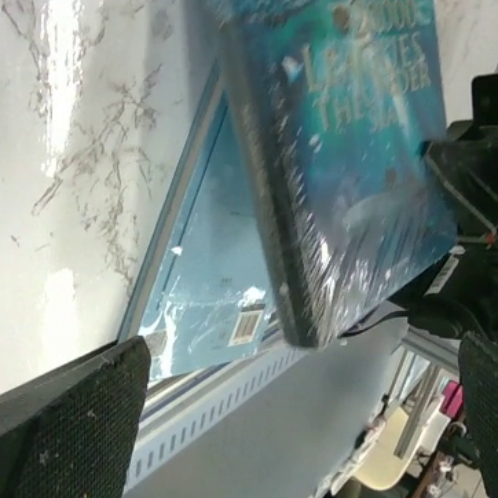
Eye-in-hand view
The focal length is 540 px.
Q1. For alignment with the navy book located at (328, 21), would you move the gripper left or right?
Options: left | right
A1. right

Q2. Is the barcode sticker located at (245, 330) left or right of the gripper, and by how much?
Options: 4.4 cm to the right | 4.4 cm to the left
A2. 4.4 cm to the left

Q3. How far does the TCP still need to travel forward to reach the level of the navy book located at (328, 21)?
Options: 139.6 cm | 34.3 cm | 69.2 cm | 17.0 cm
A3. 17.0 cm

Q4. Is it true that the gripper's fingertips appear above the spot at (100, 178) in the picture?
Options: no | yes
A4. no

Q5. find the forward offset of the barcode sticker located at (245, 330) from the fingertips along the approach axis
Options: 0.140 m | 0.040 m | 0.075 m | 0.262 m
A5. 0.140 m

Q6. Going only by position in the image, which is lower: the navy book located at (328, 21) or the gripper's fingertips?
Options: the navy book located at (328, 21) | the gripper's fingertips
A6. the gripper's fingertips

